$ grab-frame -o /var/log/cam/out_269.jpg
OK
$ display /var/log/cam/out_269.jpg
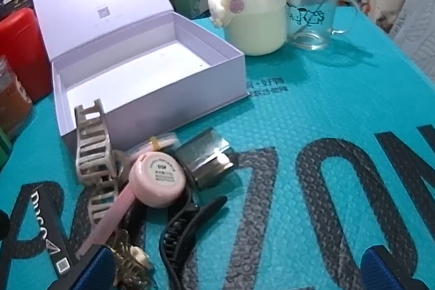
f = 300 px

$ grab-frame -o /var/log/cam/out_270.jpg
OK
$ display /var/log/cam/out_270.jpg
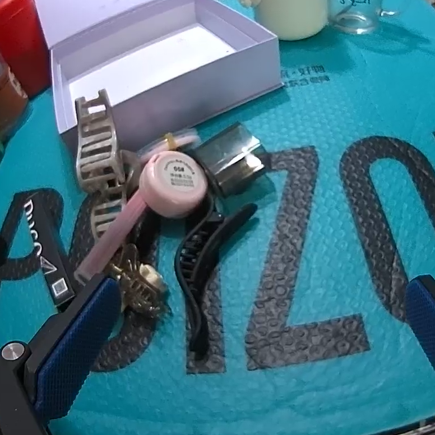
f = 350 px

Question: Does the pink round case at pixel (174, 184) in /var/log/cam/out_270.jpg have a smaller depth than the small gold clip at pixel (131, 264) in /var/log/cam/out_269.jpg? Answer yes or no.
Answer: no

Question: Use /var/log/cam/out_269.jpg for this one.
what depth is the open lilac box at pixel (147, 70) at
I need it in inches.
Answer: 16.8in

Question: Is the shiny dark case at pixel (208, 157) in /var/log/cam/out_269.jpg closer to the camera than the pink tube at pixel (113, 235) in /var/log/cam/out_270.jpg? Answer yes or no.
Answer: no

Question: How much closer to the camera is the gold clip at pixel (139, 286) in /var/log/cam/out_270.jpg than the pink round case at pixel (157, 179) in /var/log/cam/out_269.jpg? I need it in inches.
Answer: 1.9in

